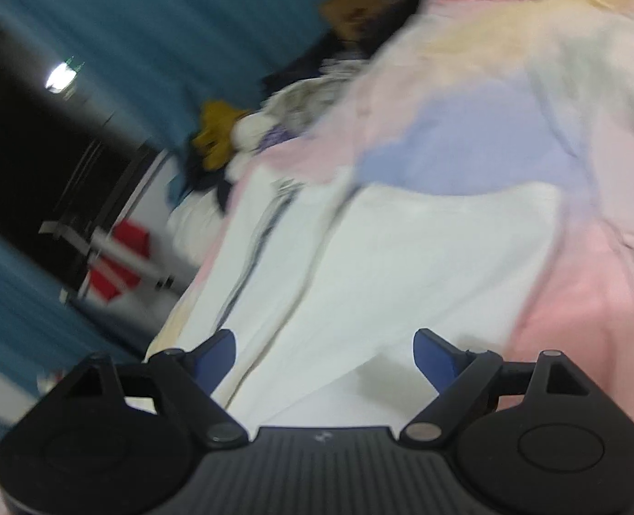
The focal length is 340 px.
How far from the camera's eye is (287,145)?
2.073 feet

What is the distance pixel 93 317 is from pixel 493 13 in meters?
1.605

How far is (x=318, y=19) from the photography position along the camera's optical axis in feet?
4.480

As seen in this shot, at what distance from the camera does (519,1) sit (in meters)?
0.374

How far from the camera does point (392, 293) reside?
301mm

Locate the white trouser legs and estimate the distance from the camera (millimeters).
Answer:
(364, 267), 341 millimeters

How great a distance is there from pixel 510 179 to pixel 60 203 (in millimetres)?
2040

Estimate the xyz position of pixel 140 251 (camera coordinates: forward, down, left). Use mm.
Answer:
(1519, -31, 872)

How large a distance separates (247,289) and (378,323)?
0.731 ft

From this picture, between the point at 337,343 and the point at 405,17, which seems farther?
the point at 405,17

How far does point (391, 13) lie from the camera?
0.836 metres

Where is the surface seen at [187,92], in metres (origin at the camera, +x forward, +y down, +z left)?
(1.316, -0.735, 0.585)

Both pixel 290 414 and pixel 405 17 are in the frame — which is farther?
pixel 405 17

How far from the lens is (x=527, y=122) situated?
0.944 feet

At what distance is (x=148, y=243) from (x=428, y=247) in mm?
1631

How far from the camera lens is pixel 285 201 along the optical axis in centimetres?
49.1

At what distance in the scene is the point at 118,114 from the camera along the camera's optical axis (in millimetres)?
1179

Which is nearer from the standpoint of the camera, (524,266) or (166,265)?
(524,266)
